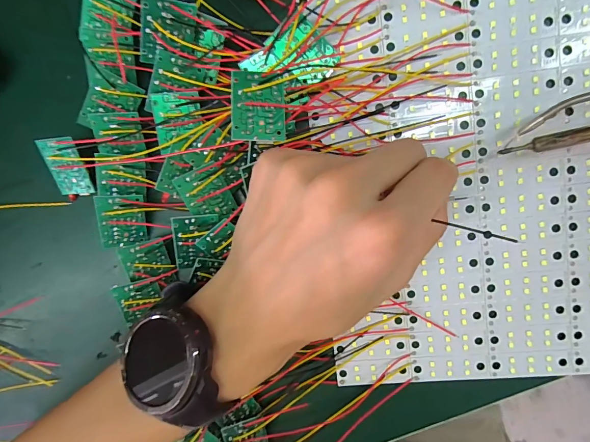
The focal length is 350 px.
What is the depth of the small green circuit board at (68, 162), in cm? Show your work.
Edge pixels: (52, 138), (81, 196)
True size ≈ 4.0 cm
Apparent size = √((81 - 52)² + (196 - 138)²) = 65 px
Depth = focal length × true size / apparent size = 350 × 4.0 / 65 = 21.5 cm
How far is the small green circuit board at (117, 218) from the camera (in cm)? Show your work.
Edge pixels: (96, 220), (146, 220)
True size ≈ 3.0 cm
Apparent size = 146 - 96 = 50 px
Depth = focal length × true size / apparent size = 350 × 3.0 / 50 = 21.0 cm
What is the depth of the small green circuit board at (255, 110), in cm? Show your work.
Edge pixels: (258, 72), (258, 142)
True size ≈ 3.4 cm
Apparent size = 142 - 72 = 70 px
Depth = focal length × true size / apparent size = 350 × 3.4 / 70 = 17.0 cm
